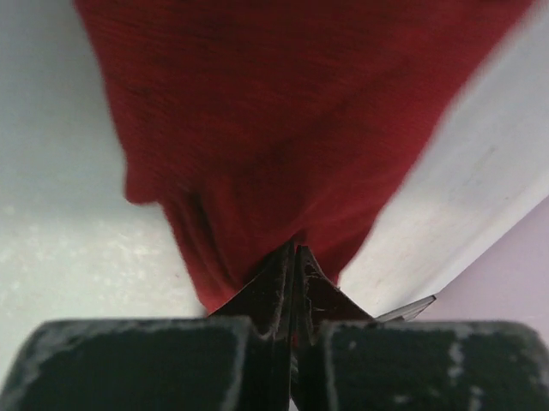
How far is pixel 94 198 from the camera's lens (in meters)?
0.101

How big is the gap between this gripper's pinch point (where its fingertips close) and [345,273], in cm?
14.6

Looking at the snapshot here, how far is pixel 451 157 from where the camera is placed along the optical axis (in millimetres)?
234

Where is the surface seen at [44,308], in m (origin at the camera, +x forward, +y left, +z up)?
(0.122, 0.073, -0.033)

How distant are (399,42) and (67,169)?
105 millimetres

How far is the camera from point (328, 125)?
12.5 centimetres

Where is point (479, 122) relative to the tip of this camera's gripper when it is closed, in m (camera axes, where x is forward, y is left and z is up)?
(0.067, -0.117, 0.069)

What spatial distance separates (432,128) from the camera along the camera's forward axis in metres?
0.177

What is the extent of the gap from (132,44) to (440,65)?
12.0 cm

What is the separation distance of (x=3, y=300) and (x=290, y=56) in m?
0.107

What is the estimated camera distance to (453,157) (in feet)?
0.765

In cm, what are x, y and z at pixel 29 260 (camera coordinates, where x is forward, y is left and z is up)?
(10.4, 6.7, -1.5)

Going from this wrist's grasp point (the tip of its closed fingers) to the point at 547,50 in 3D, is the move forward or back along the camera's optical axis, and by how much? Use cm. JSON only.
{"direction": "forward", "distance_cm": 4.5}

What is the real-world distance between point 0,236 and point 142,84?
0.052 metres

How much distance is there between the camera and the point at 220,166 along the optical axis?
112 mm

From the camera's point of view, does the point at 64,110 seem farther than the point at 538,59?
No

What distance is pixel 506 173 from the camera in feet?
1.176

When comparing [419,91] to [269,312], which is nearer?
[269,312]

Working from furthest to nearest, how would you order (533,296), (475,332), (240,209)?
(533,296) > (240,209) > (475,332)

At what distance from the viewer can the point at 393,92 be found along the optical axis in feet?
0.442

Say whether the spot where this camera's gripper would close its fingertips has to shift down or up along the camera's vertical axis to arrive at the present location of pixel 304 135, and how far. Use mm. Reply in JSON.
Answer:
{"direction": "up", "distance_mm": 42}

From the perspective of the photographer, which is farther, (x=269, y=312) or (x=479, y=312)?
(x=479, y=312)

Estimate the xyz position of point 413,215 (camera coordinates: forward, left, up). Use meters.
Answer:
(0.279, -0.109, -0.008)

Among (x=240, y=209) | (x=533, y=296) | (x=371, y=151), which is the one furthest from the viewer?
(x=533, y=296)

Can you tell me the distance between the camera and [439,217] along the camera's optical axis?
1.073 feet

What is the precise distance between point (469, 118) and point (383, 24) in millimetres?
123

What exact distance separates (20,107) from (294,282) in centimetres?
7.3
